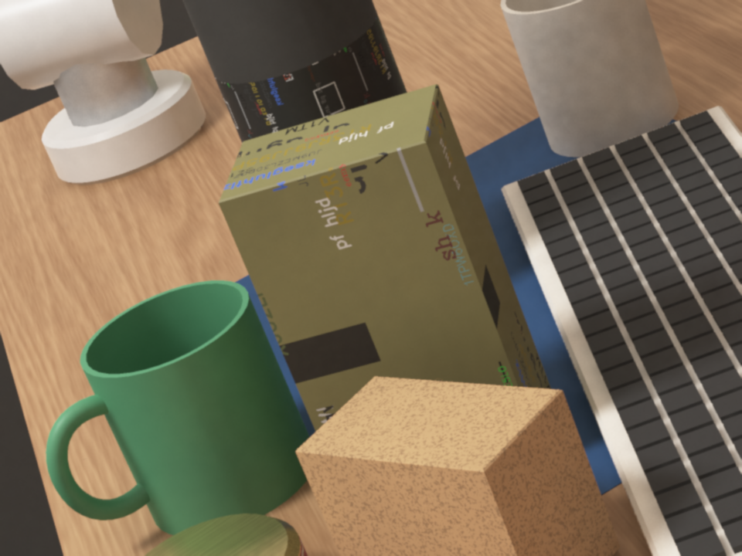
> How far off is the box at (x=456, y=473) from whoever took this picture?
Around 0.83 m
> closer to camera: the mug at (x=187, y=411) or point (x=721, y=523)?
Point (x=721, y=523)
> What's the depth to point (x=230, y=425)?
Around 0.99 m
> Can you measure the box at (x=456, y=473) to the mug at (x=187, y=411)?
Around 0.19 m
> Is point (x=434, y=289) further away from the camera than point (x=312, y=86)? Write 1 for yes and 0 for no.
0
